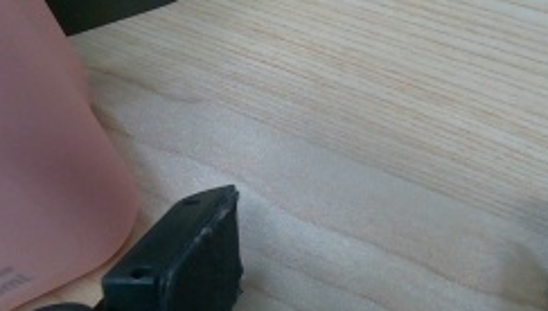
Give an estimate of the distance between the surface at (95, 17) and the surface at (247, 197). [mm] roughly 76mm
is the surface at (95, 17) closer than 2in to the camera No
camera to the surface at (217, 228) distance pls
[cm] That's 8.1cm.
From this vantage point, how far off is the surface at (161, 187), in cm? Roughly 12.2cm from the viewpoint.
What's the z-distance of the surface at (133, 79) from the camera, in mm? The camera is 143mm from the surface at (133, 79).
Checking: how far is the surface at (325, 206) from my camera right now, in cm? The camera is 11.3cm from the surface at (325, 206).
